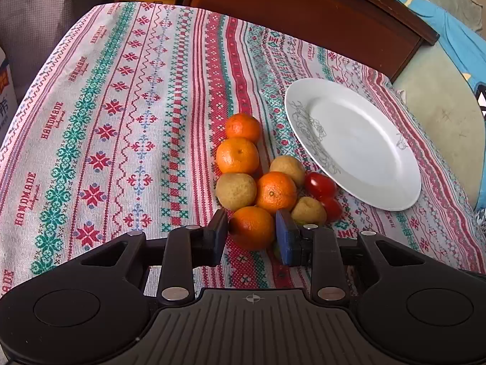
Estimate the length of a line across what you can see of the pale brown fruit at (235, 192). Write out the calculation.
Physical size ≈ 2.8 cm
Endpoints: (215, 192), (256, 192)
Apparent size = 256 - 215 = 41 px
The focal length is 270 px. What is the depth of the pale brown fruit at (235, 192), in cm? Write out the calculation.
Distance from the camera = focal length · physical size / apparent size = 270 · 2.8 / 41 = 18.4 cm
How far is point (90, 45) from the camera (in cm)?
23.7
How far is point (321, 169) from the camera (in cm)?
25.2
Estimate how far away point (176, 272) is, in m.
0.070
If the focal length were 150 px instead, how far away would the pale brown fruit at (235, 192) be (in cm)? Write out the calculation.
Distance from the camera = focal length · physical size / apparent size = 150 · 2.8 / 41 = 10.2 cm
